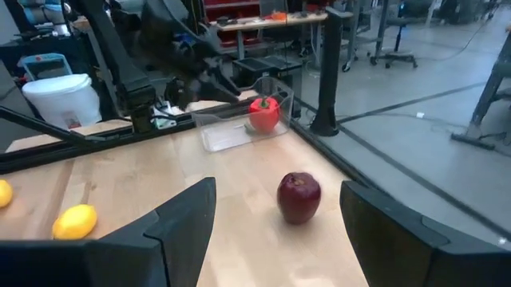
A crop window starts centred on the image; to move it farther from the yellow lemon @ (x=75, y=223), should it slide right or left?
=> right
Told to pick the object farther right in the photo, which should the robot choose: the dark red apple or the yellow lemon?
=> the dark red apple
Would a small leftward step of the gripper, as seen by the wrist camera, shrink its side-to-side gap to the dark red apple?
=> no
